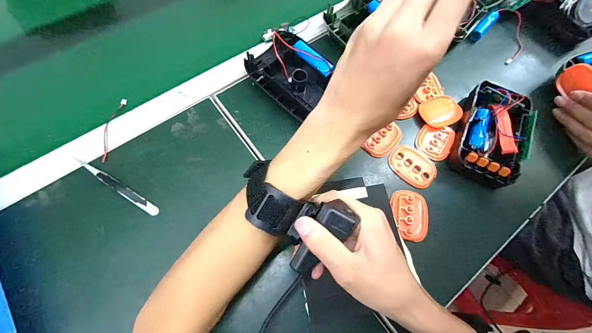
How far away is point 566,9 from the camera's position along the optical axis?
447 millimetres

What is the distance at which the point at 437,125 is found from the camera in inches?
15.19

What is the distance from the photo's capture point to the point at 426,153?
14.51 inches

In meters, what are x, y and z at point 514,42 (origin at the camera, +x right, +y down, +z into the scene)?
(0.378, -0.213, 0.459)

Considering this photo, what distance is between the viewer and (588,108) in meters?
0.360

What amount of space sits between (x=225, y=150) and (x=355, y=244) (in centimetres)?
21.7

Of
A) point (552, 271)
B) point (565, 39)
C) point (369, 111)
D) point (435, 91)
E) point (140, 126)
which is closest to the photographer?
point (369, 111)

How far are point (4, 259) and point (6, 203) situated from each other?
0.229 feet

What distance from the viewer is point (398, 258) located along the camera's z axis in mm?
227

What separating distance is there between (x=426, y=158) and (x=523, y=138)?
0.404 feet

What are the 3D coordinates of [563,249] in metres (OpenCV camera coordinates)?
(0.516, 0.161, 0.513)

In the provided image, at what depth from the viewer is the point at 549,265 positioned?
1.703 feet

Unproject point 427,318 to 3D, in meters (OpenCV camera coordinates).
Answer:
(0.110, 0.127, 0.222)

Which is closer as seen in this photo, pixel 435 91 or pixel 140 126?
pixel 140 126

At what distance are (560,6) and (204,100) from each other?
61.4 cm

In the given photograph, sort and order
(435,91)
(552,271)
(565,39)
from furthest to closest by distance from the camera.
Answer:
(552,271)
(565,39)
(435,91)

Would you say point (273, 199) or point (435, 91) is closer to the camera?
point (273, 199)

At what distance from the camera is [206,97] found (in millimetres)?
390

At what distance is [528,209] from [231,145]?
0.413 meters

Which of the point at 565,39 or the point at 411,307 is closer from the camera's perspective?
the point at 411,307

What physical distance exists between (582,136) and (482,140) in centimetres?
15.0

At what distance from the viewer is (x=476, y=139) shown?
368 millimetres

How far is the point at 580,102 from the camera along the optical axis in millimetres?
368
